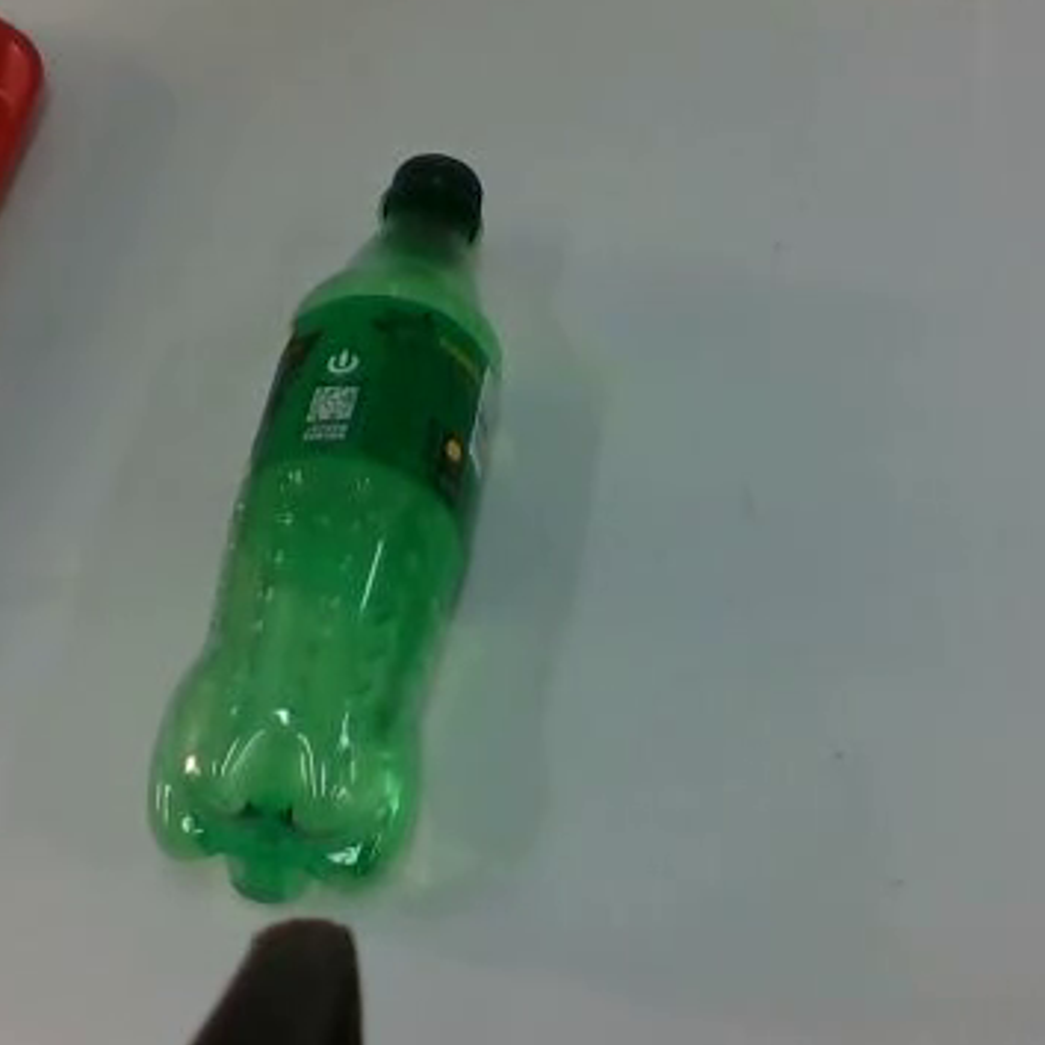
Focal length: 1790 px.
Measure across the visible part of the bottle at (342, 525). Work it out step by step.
Actual size ~ 6.0 cm
Opposite edges: (243, 493), (465, 565)
Apparent size = sqrt((465 - 243)**2 + (565 - 493)**2) = 233 px
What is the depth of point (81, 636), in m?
0.49
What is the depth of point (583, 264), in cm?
58.6
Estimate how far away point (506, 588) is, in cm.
49.9
